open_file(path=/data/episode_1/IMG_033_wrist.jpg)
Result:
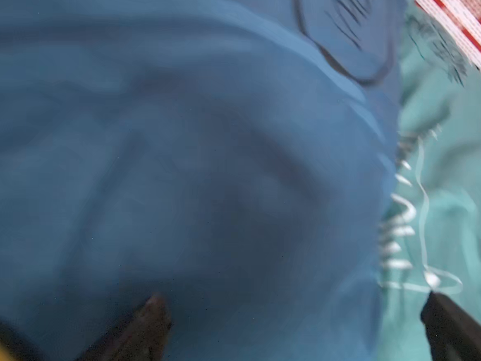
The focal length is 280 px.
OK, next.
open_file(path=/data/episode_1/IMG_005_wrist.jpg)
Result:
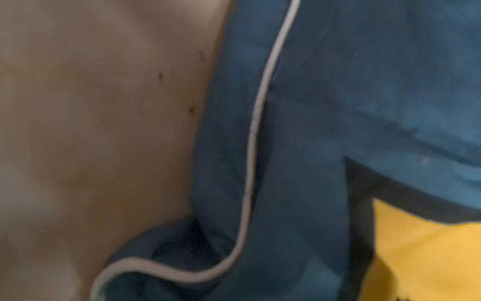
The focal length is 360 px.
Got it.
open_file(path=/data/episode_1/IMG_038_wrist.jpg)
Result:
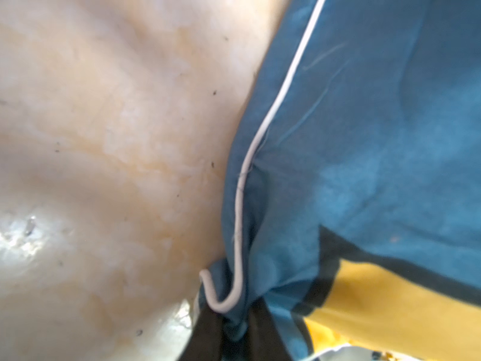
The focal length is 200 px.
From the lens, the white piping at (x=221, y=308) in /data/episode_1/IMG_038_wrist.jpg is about 7cm away.
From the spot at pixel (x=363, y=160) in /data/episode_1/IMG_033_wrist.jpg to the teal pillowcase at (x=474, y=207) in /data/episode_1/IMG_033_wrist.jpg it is 20cm.
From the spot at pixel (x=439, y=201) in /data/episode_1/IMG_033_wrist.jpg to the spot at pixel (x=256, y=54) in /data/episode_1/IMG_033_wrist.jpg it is 23cm.
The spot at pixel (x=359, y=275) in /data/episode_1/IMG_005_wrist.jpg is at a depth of 10cm.
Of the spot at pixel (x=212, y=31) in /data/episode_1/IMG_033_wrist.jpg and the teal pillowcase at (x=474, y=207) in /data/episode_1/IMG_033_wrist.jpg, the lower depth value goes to the spot at pixel (x=212, y=31) in /data/episode_1/IMG_033_wrist.jpg.
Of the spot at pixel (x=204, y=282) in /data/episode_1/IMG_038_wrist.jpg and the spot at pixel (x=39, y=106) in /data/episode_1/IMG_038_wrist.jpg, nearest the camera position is the spot at pixel (x=39, y=106) in /data/episode_1/IMG_038_wrist.jpg.
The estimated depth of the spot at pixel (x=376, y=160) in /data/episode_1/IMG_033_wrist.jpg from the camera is 16cm.
